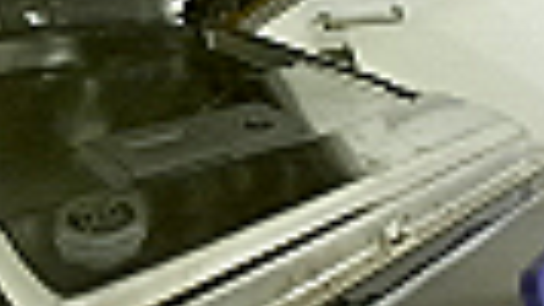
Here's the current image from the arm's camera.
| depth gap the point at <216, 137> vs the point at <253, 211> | 11.5 centimeters |
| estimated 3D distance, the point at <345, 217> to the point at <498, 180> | 21.3 centimeters |
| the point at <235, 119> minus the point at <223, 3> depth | -44.2 centimeters |
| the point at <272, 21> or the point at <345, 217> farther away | the point at <272, 21> |
